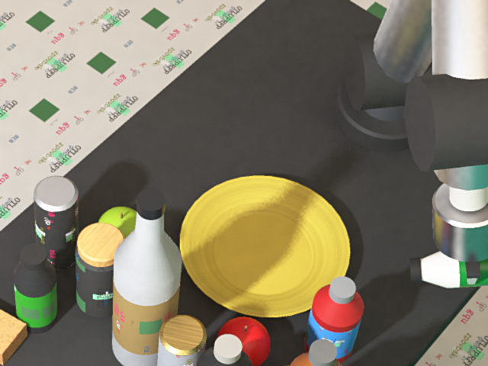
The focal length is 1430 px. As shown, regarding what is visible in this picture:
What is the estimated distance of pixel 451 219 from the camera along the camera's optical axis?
161.7 cm

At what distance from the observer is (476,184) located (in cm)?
156.5

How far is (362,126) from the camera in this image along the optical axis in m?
1.943

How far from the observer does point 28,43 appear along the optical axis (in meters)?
3.106

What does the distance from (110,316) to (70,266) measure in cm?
8.9

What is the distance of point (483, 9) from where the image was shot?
153.5cm

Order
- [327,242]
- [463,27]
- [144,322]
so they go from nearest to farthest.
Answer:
[463,27] < [144,322] < [327,242]

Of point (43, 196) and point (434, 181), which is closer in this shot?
point (43, 196)

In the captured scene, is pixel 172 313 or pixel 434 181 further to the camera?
pixel 434 181

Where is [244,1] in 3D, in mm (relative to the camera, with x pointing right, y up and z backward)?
(1, 411, -3236)

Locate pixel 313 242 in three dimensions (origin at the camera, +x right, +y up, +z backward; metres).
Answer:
(0.089, -0.077, -1.857)

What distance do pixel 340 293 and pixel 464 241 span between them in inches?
6.18

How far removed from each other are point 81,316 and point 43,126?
1.255 metres

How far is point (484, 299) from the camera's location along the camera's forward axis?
280.7 centimetres

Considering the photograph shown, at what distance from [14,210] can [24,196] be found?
40 millimetres

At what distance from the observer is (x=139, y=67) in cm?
309.2

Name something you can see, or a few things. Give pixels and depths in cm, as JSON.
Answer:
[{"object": "plate", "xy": [263, 245], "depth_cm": 184.9}, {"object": "jar", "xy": [96, 268], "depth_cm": 168.0}]

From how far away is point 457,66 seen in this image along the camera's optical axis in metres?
1.525
